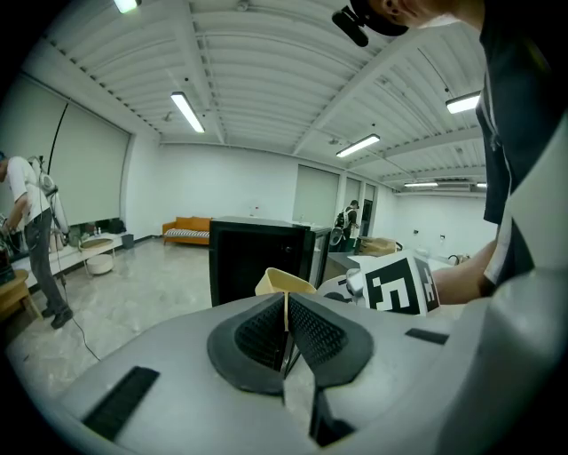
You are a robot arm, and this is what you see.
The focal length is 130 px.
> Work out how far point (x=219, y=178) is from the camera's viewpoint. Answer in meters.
approximately 3.38 m
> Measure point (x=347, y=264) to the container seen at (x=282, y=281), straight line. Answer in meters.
approximately 0.97 m
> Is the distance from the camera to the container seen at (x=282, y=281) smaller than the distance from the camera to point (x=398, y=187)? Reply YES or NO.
YES
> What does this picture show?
A wide fisheye view from a gripper shows its dark ridged jaws in front of a black box-shaped object, in a white room with an orange sofa and several people.
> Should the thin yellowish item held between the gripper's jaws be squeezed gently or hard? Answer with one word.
Gently
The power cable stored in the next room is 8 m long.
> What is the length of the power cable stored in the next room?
It is 8 m.
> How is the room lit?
It is lit by bright tube-style lights on the ceiling.
